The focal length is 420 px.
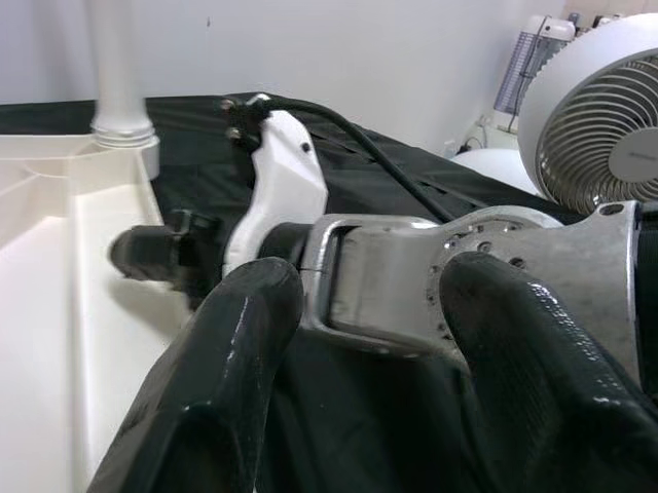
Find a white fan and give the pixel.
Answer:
(601,114)

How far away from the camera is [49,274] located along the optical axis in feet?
0.79

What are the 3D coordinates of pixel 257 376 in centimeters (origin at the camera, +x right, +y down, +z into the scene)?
(-1.2, 2.1, 6.7)

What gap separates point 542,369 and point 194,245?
0.523 feet

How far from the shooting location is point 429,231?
0.15 metres

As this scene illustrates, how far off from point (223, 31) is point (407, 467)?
1.955 feet

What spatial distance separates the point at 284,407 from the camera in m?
0.21

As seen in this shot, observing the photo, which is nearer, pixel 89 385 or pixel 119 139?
pixel 89 385

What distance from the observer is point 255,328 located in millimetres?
69

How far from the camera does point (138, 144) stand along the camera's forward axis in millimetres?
367

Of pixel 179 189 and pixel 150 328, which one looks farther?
pixel 179 189

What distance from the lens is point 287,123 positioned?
0.19 m

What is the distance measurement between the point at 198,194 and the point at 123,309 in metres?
0.17

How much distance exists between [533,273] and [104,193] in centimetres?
32.8

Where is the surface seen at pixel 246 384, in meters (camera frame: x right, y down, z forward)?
(-0.013, 0.021, 0.062)

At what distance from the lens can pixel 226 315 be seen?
6.8 cm

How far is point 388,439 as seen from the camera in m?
0.20
